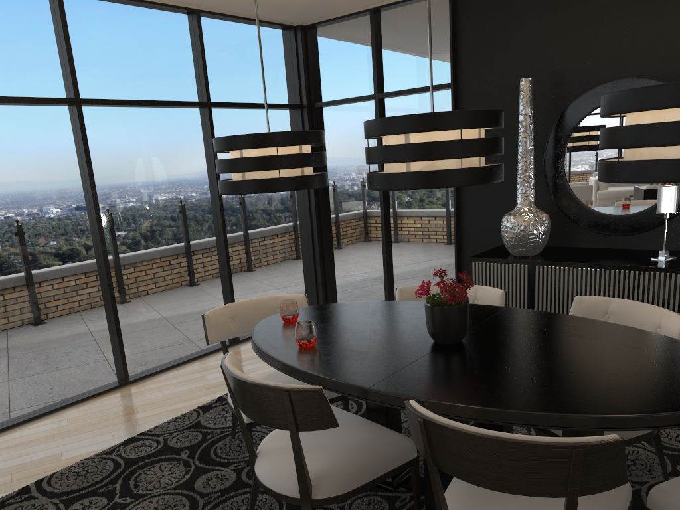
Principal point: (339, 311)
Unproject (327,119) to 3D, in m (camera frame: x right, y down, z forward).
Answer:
(-0.12, -1.81, 5.53)

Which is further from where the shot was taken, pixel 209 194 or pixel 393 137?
pixel 209 194

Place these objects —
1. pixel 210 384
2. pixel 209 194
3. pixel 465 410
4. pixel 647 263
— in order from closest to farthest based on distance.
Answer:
pixel 465 410
pixel 647 263
pixel 210 384
pixel 209 194

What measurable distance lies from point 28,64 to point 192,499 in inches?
114

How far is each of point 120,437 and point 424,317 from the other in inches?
79.9

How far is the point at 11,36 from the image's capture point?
361 centimetres

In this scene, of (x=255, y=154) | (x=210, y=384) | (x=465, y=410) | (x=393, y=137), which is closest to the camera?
(x=465, y=410)

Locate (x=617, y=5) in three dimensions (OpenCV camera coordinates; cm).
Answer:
(183, -202, 387)

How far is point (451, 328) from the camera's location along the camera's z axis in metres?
2.37

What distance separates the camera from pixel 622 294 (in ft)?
12.2

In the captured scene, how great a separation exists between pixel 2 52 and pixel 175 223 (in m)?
1.59

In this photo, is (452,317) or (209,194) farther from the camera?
(209,194)

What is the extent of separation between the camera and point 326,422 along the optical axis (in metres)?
2.04

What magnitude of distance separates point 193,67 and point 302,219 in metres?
1.73

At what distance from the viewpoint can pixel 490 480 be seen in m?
1.64

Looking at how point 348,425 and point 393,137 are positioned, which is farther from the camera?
point 348,425

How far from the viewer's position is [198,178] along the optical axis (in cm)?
478

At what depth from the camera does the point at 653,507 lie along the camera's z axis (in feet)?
6.37

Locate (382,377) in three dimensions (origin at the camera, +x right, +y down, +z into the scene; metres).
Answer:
(0.16, 0.24, 2.12)

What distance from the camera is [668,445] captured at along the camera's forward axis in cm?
298

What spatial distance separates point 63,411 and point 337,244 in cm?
293

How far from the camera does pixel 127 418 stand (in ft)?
12.6

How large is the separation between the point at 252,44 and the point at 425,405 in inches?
166
